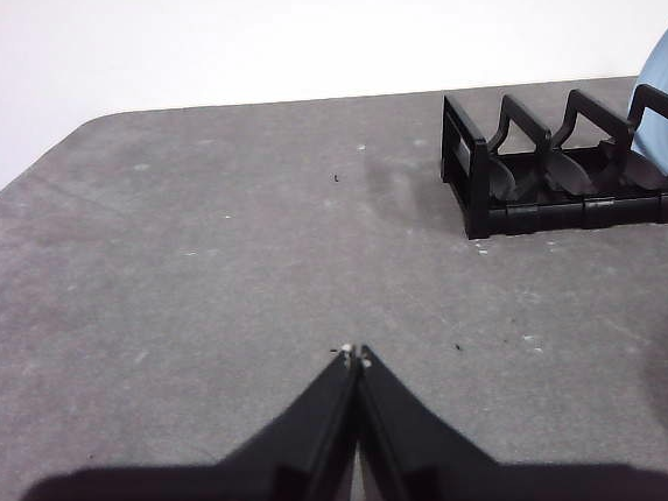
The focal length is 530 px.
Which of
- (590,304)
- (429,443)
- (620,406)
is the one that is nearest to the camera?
(429,443)

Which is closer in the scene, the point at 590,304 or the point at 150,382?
the point at 150,382

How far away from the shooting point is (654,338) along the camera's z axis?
0.296 meters

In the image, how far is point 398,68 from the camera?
0.712 meters

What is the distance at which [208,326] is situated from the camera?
0.334 meters

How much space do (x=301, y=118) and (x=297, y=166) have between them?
0.490ft

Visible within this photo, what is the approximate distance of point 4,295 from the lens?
1.251ft

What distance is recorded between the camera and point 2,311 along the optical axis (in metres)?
0.365

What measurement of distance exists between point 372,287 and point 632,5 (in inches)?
23.32

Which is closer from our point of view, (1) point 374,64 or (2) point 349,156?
(2) point 349,156

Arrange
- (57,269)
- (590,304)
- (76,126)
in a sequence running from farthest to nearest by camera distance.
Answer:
(76,126) > (57,269) > (590,304)

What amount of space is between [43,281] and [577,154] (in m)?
0.458

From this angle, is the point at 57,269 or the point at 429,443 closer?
the point at 429,443

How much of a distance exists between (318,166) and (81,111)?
1.273 feet

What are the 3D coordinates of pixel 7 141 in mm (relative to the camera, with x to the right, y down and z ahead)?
(-444, -148, 745)

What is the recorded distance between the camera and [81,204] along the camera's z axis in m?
0.496

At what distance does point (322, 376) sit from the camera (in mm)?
111

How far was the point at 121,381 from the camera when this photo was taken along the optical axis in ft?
0.987

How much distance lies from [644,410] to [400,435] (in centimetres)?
22.6

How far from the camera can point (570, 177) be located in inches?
16.08

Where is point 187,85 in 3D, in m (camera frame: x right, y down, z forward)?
(-0.194, -0.218, 0.714)

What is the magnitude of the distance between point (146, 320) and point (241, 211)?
0.148 metres

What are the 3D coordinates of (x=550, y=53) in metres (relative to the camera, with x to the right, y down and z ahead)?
(0.292, -0.266, 0.708)
